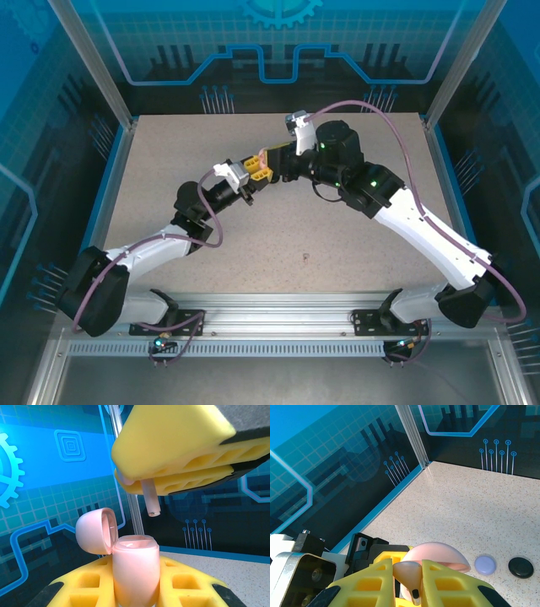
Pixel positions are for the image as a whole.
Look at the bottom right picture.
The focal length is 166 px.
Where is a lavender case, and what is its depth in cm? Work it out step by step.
Location: (485, 565)
Edge pixels: (485, 554), (485, 575)
Size in the image = 575 − 554 = 21 px
True size ≈ 5.1 cm
Depth = focal length × true size ÷ size in the image = 166 × 5.1 ÷ 21 = 40.3 cm
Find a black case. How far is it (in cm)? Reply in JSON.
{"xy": [521, 567], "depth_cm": 37.8}
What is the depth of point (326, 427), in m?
0.566
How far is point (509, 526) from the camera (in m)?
0.468
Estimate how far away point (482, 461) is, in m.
0.640
